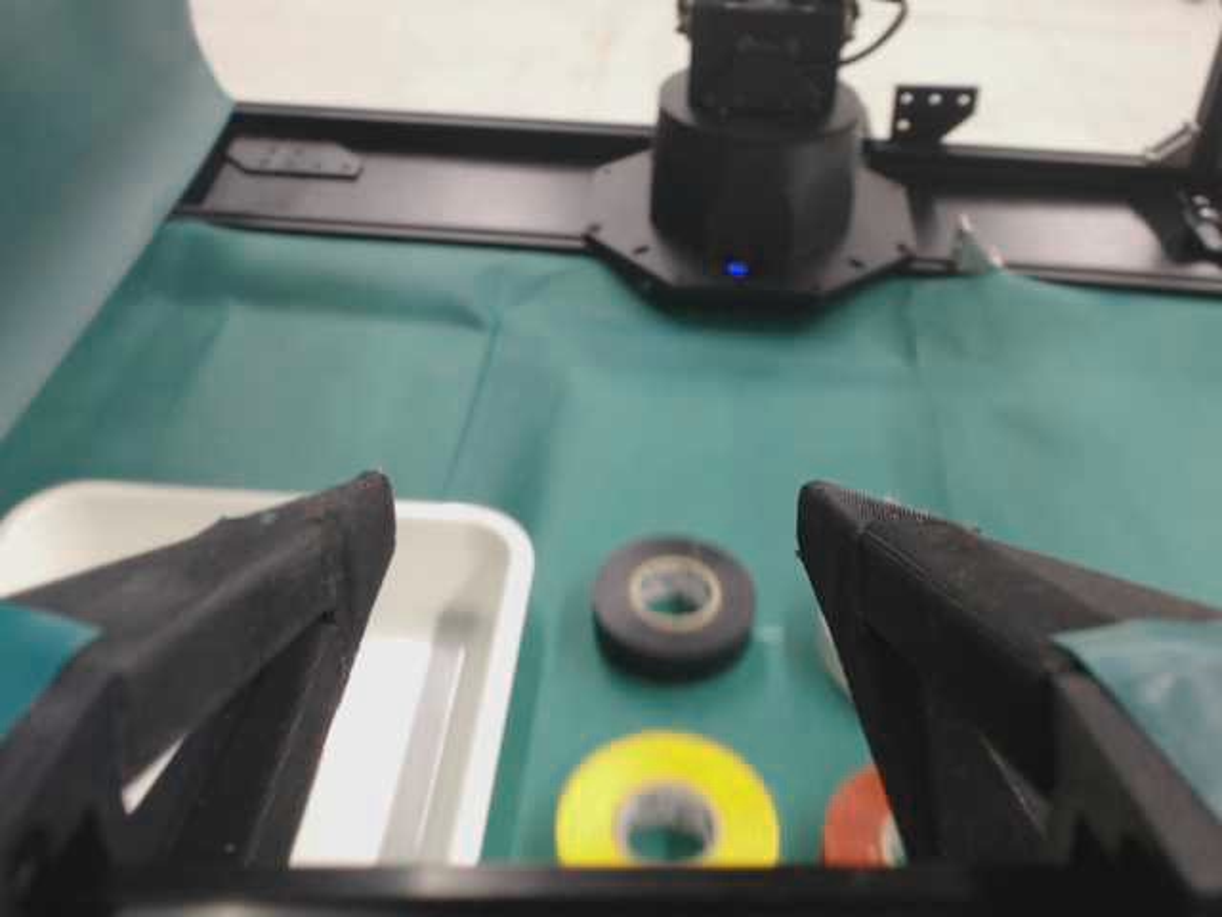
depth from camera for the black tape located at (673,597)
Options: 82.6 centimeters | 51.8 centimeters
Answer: 51.8 centimeters
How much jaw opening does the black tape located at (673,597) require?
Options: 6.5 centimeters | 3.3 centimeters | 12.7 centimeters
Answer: 6.5 centimeters
